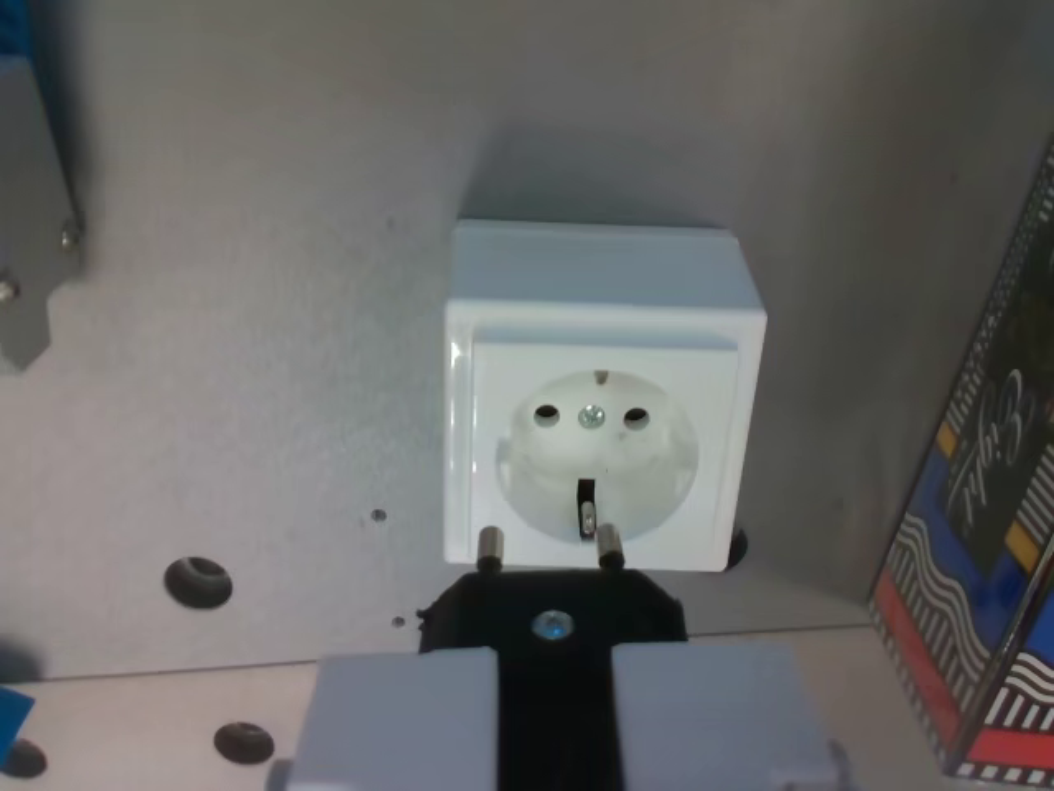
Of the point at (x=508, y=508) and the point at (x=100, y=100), the point at (x=508, y=508) is higher.
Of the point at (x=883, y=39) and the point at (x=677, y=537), the point at (x=883, y=39) is lower.
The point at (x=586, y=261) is 2.2 centimetres above the table.
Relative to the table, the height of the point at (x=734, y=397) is 4.8 centimetres.
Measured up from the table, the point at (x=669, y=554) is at 4.7 centimetres.
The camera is 21.8 centimetres above the table.
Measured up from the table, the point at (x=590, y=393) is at 3.4 centimetres.
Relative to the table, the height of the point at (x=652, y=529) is 4.8 centimetres.
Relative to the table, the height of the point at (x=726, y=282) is 3.1 centimetres.
